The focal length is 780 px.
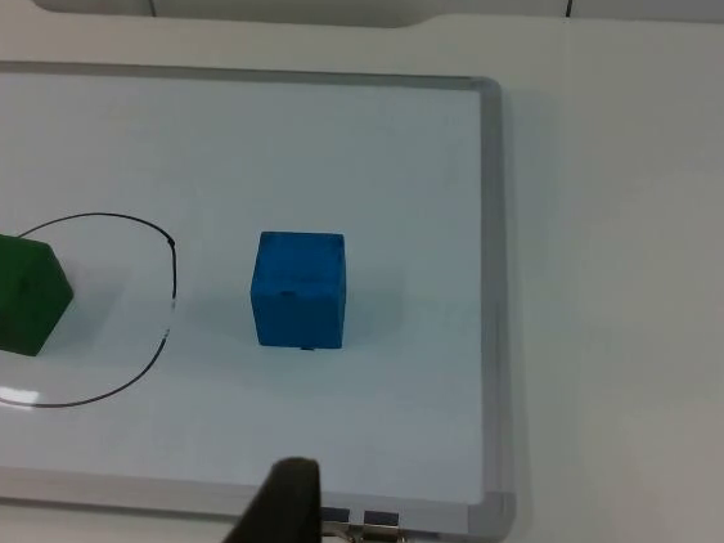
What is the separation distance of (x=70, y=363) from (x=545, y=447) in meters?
0.279

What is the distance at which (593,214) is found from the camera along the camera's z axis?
0.548 meters

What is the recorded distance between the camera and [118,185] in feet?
1.868

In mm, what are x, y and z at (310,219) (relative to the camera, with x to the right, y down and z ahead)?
(-36, -36, 541)

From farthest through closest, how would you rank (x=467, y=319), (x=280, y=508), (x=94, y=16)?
1. (x=94, y=16)
2. (x=467, y=319)
3. (x=280, y=508)

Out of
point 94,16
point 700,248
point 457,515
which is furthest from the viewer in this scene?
point 94,16

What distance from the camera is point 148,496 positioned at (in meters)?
0.406

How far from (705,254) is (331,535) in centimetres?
30.8

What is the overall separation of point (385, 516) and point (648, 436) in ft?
0.503

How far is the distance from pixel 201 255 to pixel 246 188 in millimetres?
70

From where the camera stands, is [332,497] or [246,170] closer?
[332,497]

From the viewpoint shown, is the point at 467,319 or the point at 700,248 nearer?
the point at 467,319

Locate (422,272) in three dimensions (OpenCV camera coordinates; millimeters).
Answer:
(39, 0, 506)

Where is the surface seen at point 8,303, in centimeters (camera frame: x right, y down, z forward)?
(-19.5, 1.8, 43.3)

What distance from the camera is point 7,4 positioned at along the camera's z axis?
76.1cm

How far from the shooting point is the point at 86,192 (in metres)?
0.566

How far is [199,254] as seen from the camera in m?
0.521

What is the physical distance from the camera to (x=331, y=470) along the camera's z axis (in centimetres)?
41.1

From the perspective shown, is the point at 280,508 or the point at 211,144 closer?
the point at 280,508

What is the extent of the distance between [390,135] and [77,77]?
0.272 m

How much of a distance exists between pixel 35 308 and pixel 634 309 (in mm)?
360

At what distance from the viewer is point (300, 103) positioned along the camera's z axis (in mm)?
630

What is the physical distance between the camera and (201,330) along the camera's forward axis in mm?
478
